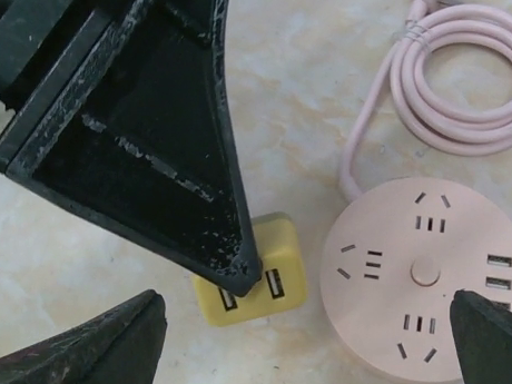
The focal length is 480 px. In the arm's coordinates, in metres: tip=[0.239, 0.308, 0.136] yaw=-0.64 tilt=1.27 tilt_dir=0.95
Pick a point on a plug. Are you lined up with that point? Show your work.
Plug: at (276, 295)
Going straight down, the gripper lands at: (325, 361)
Gap right in the picture: about -0.014 m
Gap up in the picture: about 0.009 m
Picture right, in the arm's axes = (cos(yaw), sin(yaw)) = (cos(-0.64), sin(-0.64)) = (0.802, -0.597)
Picture up, in the arm's axes = (-sin(yaw), cos(yaw)) = (0.597, 0.802)
Move = gap right * picture right + gap up * picture up = -0.014 * (0.802, -0.597) + 0.009 * (0.597, 0.802) = (-0.006, 0.016) m
Target = tip + move = (0.239, 0.308) + (-0.006, 0.016) = (0.233, 0.324) m
Length of the move = sqrt((-0.006)^2 + 0.016^2) = 0.017 m
Lined up (within 0.02 m)? 0.017 < 0.02, so yes
